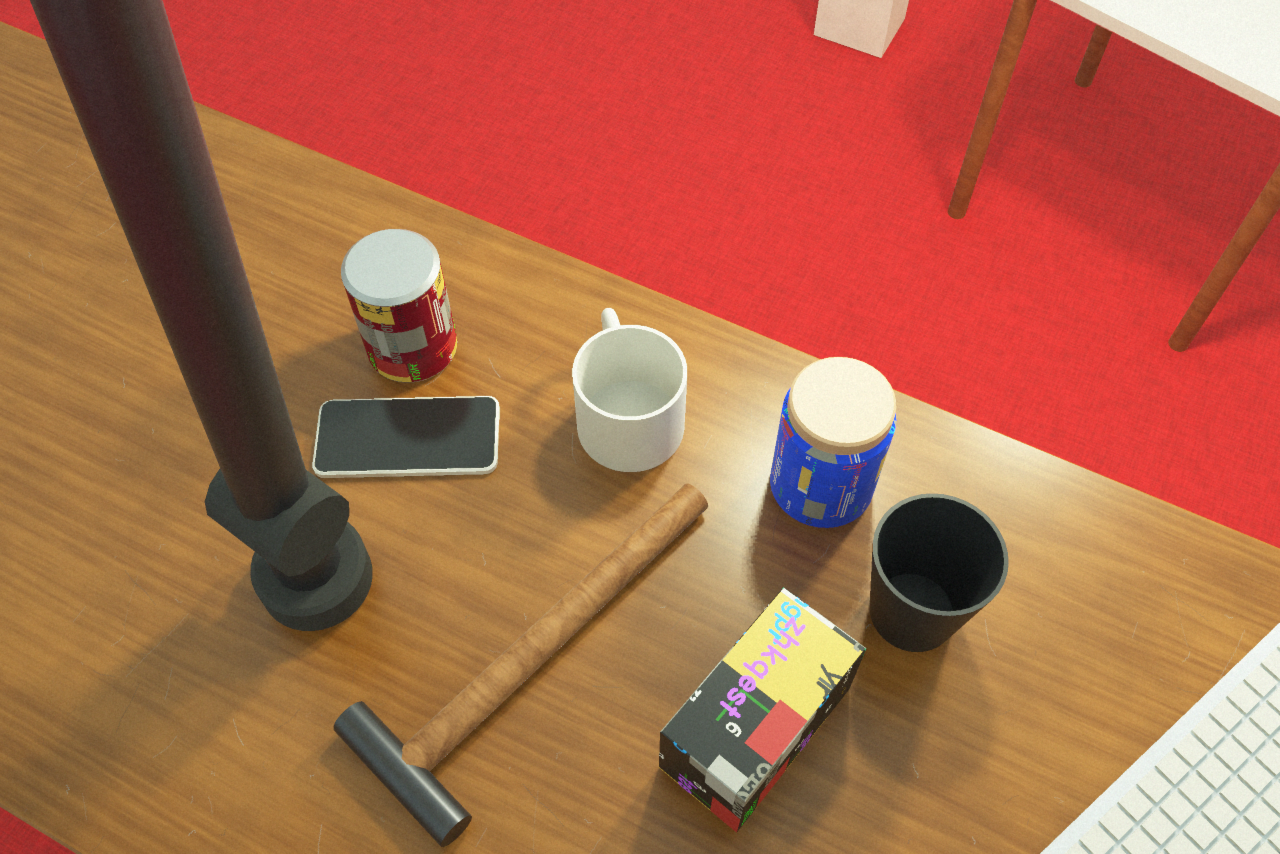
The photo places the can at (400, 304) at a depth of 905 mm.
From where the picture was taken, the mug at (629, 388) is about 987 mm away.
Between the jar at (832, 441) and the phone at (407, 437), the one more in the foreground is the jar.
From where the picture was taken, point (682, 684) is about 863 mm away.
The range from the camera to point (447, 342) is 980 mm.
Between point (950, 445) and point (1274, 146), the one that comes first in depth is point (950, 445).
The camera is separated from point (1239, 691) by 842 mm.
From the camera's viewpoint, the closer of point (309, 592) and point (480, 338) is point (309, 592).
